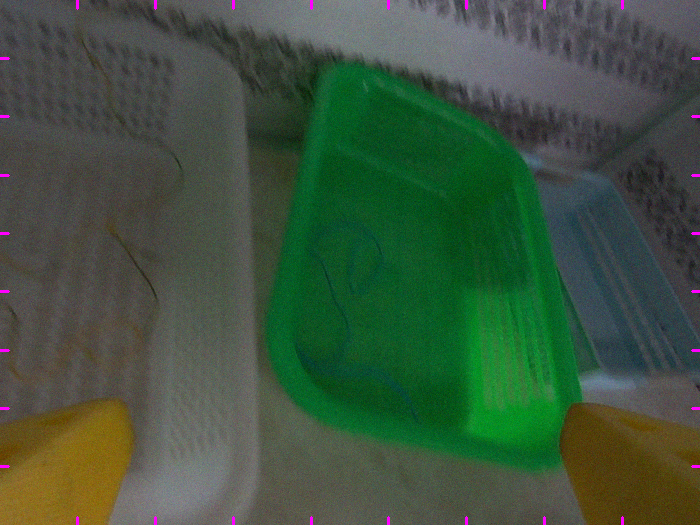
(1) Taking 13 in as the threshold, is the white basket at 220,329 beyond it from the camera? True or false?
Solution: false
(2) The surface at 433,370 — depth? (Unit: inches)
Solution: 16.3 in
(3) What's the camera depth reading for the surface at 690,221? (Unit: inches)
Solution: 26.3 in
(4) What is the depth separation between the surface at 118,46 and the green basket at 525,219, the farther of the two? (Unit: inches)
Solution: 5.3 in
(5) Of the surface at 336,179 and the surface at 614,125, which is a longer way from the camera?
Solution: the surface at 614,125
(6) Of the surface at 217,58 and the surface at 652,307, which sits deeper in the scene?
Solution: the surface at 652,307
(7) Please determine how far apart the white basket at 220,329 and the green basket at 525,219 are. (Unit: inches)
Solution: 13.6 in
